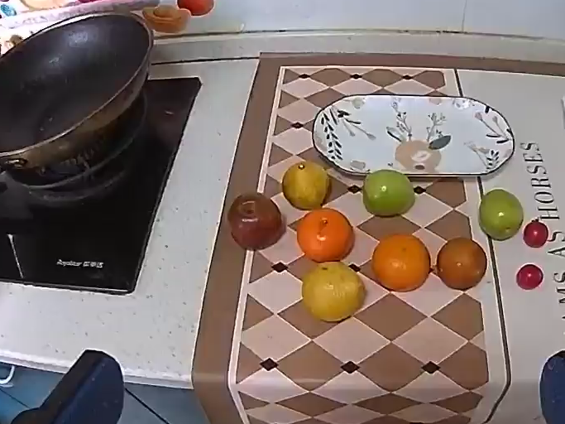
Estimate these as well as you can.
**Question:** ok so the orange at 324,230 and the floral plate, which one is further away from the camera in this shot
**Answer:** The floral plate sits farther back.

**Question:** Set the gripper width for the yellow fruit at 333,291: how wide is it in millimetres?
**Answer:** It's about 62 millimeters across.

**Question:** In the actual world, the yellow fruit at 333,291 is how far from the orange at 324,230 in millimetres?
**Answer:** That's roughly 82 millimeters.

